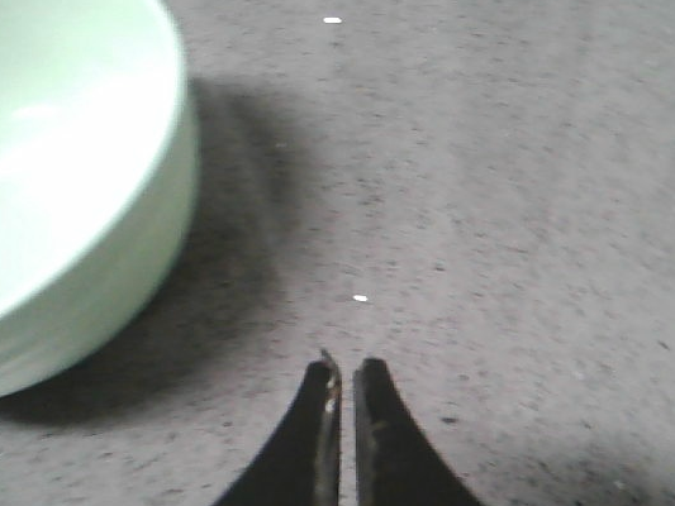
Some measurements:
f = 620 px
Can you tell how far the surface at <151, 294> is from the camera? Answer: 0.234 meters from the camera.
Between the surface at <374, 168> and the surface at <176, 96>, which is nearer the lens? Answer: The surface at <176, 96>, by the look of it.
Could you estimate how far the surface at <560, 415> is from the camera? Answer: 0.230 meters from the camera.
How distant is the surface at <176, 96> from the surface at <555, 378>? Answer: About 0.171 meters apart.
